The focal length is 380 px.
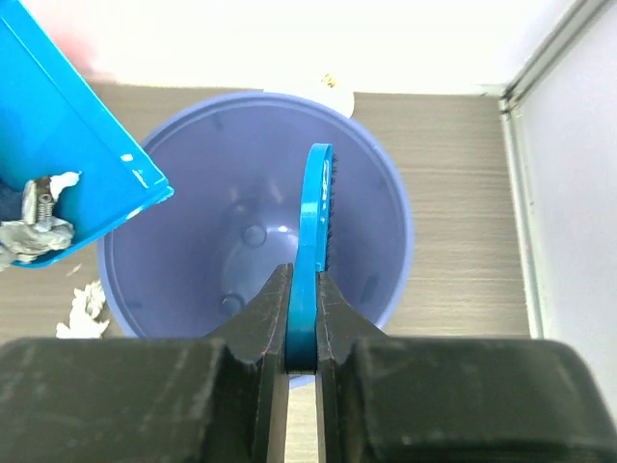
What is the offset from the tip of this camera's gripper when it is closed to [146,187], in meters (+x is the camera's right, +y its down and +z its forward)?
(-0.090, -0.043, 0.064)

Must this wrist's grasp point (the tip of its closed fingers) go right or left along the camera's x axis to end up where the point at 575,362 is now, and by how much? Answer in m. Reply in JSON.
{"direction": "right", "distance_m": 0.026}

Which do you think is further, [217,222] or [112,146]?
[217,222]

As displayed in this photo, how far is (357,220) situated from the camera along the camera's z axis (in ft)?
1.283

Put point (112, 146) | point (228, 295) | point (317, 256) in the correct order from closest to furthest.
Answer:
point (317, 256) → point (112, 146) → point (228, 295)

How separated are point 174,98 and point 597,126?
630mm

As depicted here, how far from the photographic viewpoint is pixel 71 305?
1.780ft

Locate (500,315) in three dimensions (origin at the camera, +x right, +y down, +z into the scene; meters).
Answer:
(0.277, 0.123, 0.543)

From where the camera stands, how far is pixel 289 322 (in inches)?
4.17

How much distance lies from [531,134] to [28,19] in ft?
2.175

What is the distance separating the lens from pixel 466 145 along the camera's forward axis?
625mm

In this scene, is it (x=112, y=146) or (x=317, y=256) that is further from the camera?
(x=112, y=146)

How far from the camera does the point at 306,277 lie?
0.123m

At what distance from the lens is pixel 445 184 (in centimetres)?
60.3

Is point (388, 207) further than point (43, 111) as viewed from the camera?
Yes

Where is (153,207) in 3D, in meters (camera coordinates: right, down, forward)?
(-0.144, -0.021, 0.346)

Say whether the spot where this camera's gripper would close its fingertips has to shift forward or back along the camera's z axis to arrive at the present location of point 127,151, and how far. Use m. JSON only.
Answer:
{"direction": "forward", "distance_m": 0.058}

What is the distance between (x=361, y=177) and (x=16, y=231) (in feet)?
0.839

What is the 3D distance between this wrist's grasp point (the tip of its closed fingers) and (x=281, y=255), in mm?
399

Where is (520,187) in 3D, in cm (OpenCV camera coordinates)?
(33.6, -7.0, 59.9)

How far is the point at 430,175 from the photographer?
0.608 meters

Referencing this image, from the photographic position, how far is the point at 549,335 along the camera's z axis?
20.96 inches

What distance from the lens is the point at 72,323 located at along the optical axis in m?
0.534

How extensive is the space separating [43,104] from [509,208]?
603 mm

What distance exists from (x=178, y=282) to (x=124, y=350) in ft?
1.222

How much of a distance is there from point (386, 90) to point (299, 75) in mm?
153

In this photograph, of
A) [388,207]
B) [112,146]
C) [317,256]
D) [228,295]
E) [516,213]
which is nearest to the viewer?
[317,256]
